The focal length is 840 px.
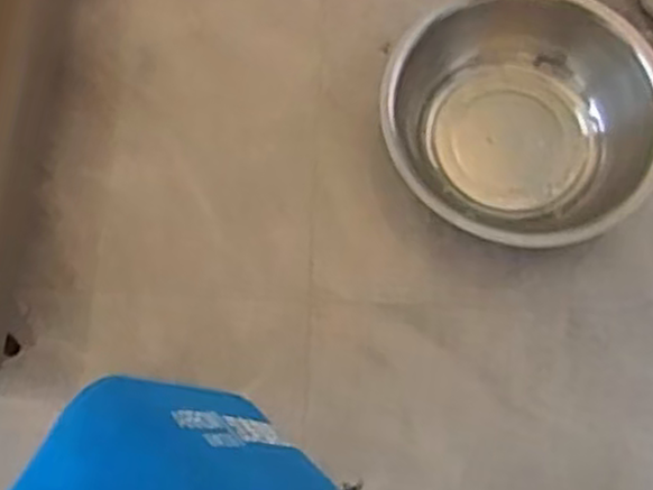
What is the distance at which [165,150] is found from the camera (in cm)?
122.2

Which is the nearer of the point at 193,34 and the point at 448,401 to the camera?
the point at 448,401

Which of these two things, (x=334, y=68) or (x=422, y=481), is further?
(x=334, y=68)

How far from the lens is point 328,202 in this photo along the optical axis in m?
1.21

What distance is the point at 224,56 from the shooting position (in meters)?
1.27

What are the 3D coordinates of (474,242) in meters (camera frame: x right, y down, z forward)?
(0.205, -0.005, 1.184)

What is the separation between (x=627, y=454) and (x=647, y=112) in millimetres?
440

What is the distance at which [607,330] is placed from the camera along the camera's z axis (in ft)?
3.81

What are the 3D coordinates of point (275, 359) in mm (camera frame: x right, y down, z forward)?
(-70, 154, 1156)

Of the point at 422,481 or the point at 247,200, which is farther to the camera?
the point at 247,200

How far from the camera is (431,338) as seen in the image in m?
1.16

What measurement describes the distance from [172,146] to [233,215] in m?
0.14

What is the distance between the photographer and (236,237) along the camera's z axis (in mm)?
1199

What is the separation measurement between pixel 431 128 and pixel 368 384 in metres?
0.37

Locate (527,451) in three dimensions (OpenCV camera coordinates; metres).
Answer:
(0.259, 0.265, 1.117)

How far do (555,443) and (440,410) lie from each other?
6.04 inches

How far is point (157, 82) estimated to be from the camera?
1.25 metres

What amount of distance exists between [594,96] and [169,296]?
2.167 feet

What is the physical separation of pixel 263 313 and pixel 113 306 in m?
0.21

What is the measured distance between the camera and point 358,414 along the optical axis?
3.719 ft

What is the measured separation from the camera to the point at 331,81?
1.26m
